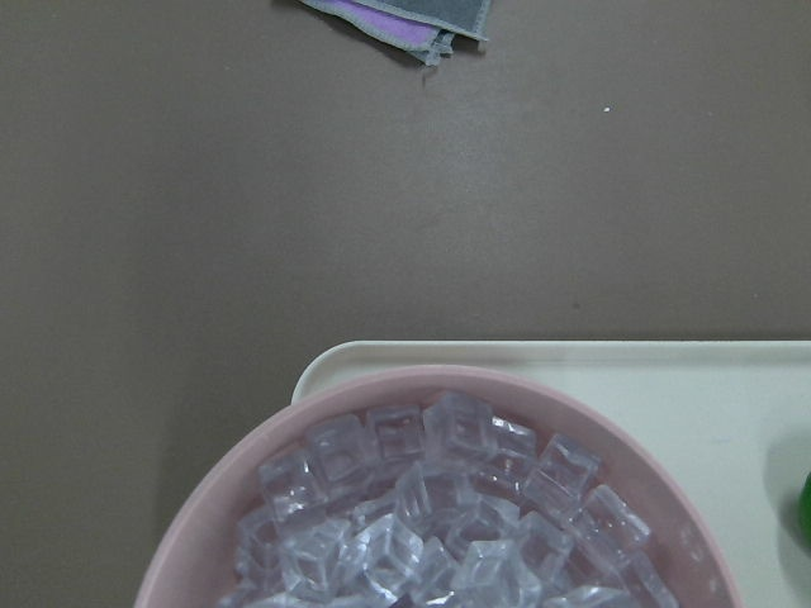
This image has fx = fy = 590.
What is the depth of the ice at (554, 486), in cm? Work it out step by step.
True size ≈ 3.0 cm
Edges: (540, 510), (580, 445)
Size in the image = √((580 - 540)² + (510 - 445)²) = 76 px
Depth = focal length · true size / size in the image = 590 · 3.0 / 76 = 23.3 cm
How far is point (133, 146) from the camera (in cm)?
33.3
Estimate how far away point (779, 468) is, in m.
0.298
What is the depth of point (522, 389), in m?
0.216
